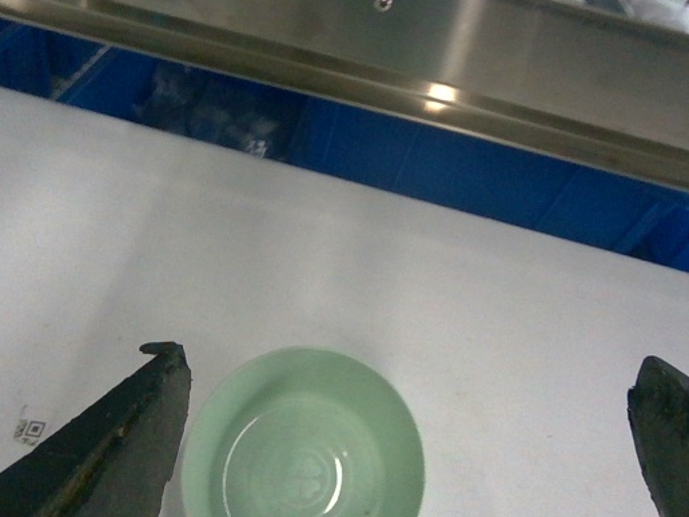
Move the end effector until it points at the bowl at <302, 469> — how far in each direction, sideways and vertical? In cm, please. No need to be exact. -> 5 centimetres to the left, 19 centimetres down.
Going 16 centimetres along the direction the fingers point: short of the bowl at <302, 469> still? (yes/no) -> No.
